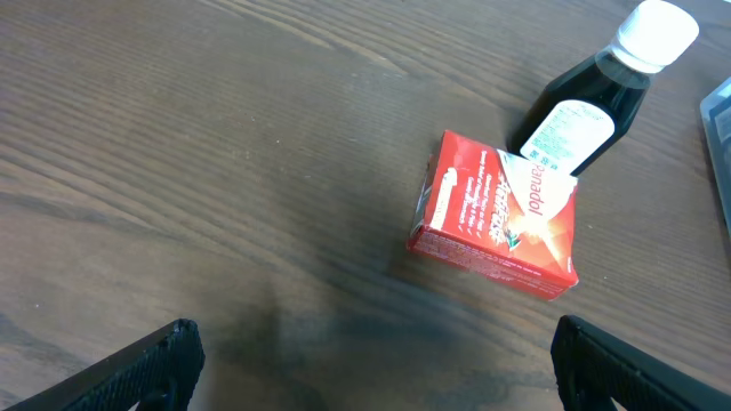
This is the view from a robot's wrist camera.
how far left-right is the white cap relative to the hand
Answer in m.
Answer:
0.138 meters to the right
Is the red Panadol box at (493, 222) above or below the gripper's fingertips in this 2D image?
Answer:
above
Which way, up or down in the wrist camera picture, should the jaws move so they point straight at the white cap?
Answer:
up
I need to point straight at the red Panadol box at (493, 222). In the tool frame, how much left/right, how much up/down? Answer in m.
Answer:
0.067 meters to the right, 0.021 meters down
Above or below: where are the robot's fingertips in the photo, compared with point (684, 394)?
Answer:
above
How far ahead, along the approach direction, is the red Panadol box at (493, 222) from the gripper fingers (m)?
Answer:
0.101 meters
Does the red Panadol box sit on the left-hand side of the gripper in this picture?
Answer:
no
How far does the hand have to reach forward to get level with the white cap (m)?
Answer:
0.122 meters
